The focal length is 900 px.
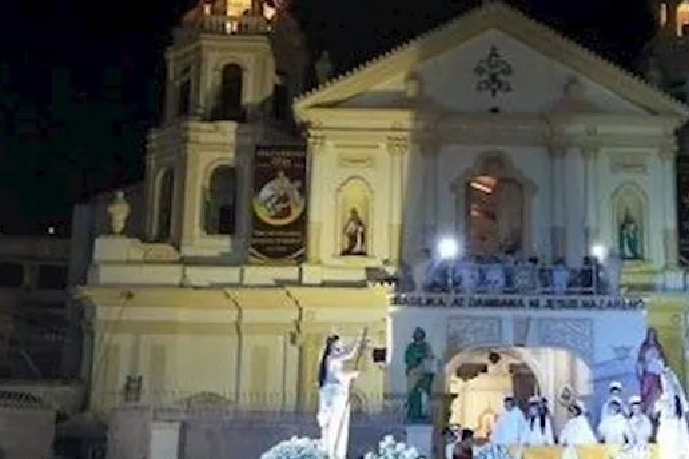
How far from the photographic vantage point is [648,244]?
113ft

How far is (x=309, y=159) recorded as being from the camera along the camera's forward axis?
1372 inches

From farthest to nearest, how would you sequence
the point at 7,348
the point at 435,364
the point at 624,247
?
the point at 7,348, the point at 624,247, the point at 435,364

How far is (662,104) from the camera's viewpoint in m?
35.6

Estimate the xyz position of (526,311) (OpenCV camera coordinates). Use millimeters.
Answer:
(5966, 2769, 29900)

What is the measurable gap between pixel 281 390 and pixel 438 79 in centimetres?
1351

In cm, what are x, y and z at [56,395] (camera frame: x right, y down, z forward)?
(-1040, 600, 3146)

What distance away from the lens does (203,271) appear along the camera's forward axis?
33.3 meters

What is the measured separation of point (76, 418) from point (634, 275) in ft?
68.3

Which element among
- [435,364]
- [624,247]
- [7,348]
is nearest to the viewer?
[435,364]

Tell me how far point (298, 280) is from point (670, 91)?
18.2 m

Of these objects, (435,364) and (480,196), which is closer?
(435,364)

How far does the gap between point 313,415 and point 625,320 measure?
38.8 feet

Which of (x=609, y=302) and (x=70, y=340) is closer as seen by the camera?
(x=609, y=302)

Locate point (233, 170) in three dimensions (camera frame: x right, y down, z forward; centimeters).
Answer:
(-448, -229, 3613)

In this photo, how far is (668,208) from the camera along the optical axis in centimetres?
3490

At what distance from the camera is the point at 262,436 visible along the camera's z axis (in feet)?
75.9

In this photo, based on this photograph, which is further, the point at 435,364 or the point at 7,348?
the point at 7,348

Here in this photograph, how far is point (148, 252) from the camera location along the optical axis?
111 feet

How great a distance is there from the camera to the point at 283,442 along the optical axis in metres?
20.6

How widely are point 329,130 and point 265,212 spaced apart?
402 cm

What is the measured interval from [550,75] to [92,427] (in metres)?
21.7

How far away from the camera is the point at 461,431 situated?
23491 mm
